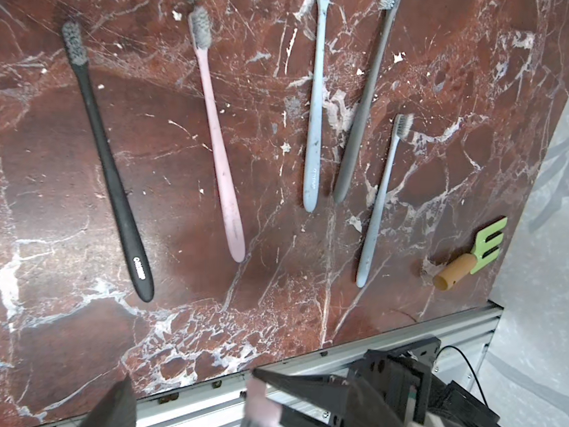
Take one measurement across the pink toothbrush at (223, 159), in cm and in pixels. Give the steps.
Real size ≈ 18.5 cm
Edge pixels: (197, 7), (241, 262)
Size in pixels = √((241 − 197)² + (262 − 7)²) = 259 px
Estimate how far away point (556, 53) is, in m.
0.465
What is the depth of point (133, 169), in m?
0.236
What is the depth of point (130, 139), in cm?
22.9
